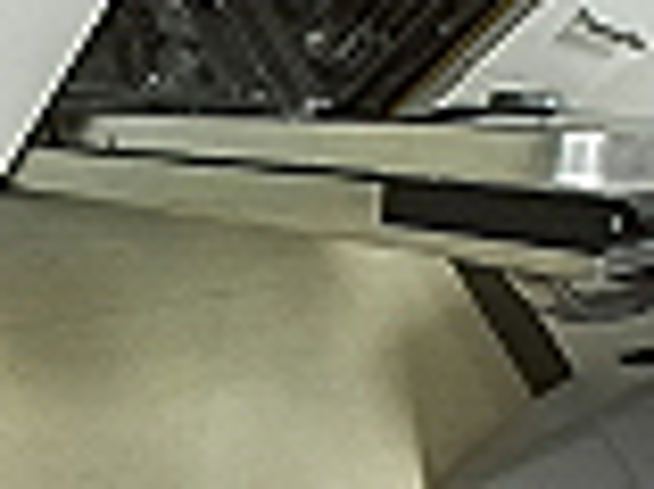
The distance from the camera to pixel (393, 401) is 133 centimeters.
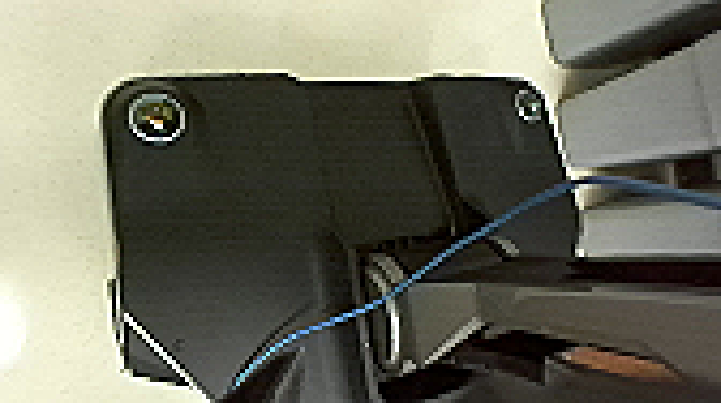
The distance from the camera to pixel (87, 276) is 60 centimeters.
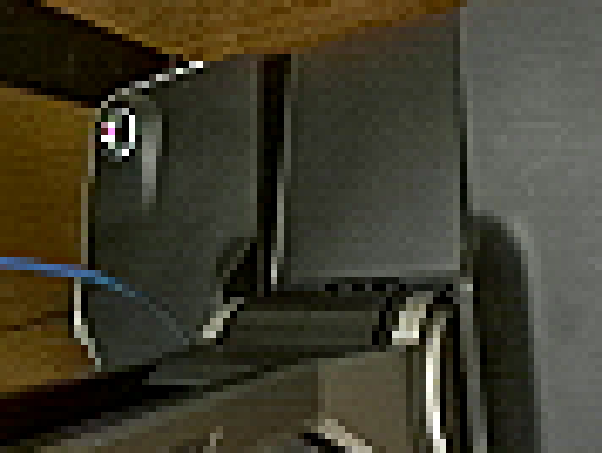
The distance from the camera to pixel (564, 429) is 39 centimeters.
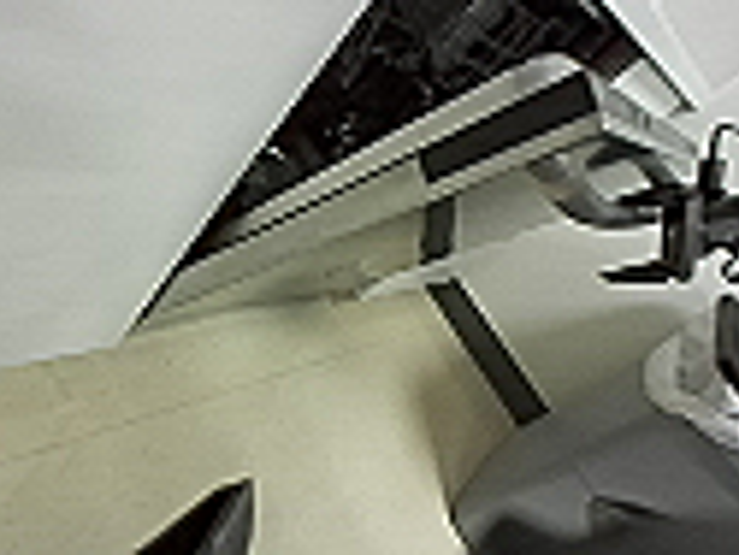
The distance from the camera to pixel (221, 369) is 105 centimeters.
